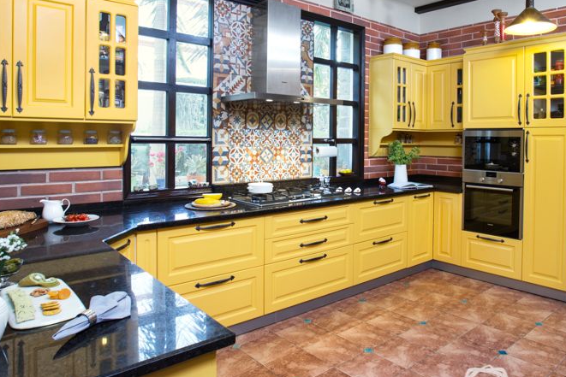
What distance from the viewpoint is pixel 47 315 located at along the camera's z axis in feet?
3.95

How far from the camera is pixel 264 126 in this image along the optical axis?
3497mm

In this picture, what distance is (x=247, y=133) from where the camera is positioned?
341 cm

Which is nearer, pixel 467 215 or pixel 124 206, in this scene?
pixel 124 206

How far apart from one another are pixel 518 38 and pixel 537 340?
266cm

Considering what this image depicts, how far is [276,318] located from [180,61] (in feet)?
6.46

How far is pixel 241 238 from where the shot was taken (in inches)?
110

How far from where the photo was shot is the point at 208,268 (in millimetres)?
2687

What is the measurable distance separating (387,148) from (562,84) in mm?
1719

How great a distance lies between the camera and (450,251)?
13.0ft

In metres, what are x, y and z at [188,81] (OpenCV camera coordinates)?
(-0.68, -0.80, 3.16)

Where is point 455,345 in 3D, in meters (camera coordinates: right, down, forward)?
(1.09, 0.99, 2.64)

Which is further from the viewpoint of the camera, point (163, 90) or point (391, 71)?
point (391, 71)

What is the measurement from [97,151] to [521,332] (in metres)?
3.01

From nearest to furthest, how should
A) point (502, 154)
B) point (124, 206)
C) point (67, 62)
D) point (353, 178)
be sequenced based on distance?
point (67, 62), point (124, 206), point (502, 154), point (353, 178)

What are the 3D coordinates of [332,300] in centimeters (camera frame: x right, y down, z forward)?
(40, 87, 339)

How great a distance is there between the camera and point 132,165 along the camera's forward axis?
299cm

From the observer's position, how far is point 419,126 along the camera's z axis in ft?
13.9

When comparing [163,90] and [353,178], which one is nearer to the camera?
[163,90]

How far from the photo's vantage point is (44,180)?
2.62 metres

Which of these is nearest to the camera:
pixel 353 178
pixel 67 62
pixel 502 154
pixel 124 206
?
pixel 67 62

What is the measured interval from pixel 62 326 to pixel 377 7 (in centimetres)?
405

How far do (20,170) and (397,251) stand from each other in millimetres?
2855
